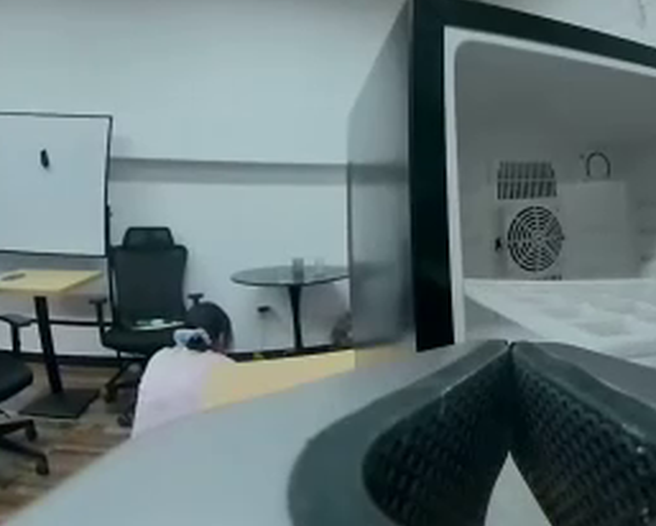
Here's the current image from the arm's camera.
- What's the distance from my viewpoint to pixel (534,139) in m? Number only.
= 0.41
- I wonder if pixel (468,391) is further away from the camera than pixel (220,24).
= no
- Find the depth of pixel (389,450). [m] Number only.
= 0.08
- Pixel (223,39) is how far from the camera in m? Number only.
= 2.70
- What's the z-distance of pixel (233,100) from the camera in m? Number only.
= 2.79
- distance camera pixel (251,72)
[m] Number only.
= 2.76
